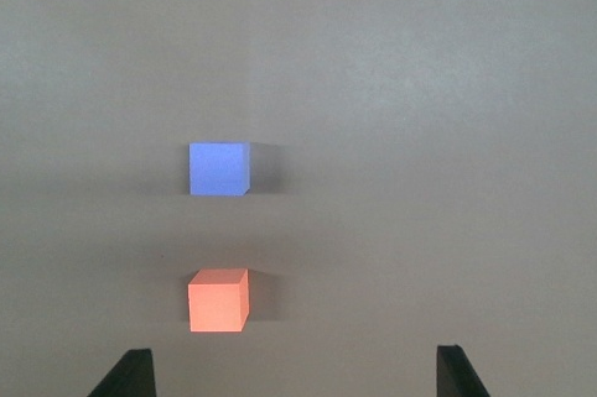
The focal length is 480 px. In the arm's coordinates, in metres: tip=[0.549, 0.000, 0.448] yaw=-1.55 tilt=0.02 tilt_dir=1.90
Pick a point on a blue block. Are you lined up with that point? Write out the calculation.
Blue block: at (218, 163)
Going straight down, the gripper lands at: (323, 184)
Offset right in the picture ≈ -0.118 m
Offset up in the picture ≈ 0.034 m
Picture right, in the arm's axes = (cos(yaw), sin(yaw)) = (cos(-1.55), sin(-1.55)) = (0.021, -1.000)
Picture up, in the arm's axes = (-sin(yaw), cos(yaw)) = (1.000, 0.021)
Move = offset right * picture right + offset up * picture up = -0.118 * (0.021, -1.000) + 0.034 * (1.000, 0.021) = (0.032, 0.119) m
Target = tip + move = (0.549, 0.000) + (0.032, 0.119) = (0.581, 0.119) m
Length of the move = sqrt(0.032^2 + 0.119^2) = 0.123 m
Lined up (within 0.02 m)? 0.123 >= 0.02, so no
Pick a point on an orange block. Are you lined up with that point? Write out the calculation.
Orange block: at (218, 290)
Going straight down, the gripper lands at: (323, 184)
Offset right in the picture ≈ -0.126 m
Offset up in the picture ≈ -0.117 m
Picture right, in the arm's axes = (cos(yaw), sin(yaw)) = (cos(-1.55), sin(-1.55)) = (0.021, -1.000)
Picture up, in the arm's axes = (-sin(yaw), cos(yaw)) = (1.000, 0.021)
Move = offset right * picture right + offset up * picture up = -0.126 * (0.021, -1.000) + (-0.117) * (1.000, 0.021) = (-0.120, 0.124) m
Target = tip + move = (0.549, 0.000) + (-0.120, 0.124) = (0.429, 0.124) m
Length of the move = sqrt((-0.120)^2 + 0.124^2) = 0.173 m
Lined up (within 0.02 m)? 0.173 >= 0.02, so no
